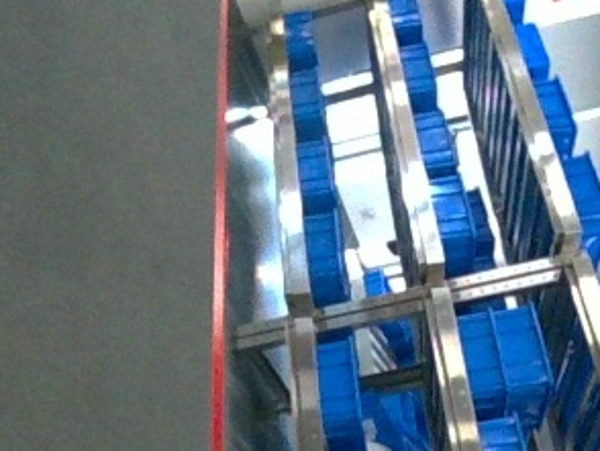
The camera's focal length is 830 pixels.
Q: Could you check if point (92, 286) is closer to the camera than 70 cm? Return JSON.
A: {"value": true}
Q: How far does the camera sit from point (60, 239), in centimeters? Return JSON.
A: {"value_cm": 46.9}
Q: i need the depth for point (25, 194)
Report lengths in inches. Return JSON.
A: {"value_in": 17.4}
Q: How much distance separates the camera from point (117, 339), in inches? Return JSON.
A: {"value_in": 20.0}
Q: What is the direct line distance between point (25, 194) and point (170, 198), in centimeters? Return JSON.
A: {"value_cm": 23.3}
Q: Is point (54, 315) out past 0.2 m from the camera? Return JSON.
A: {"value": true}
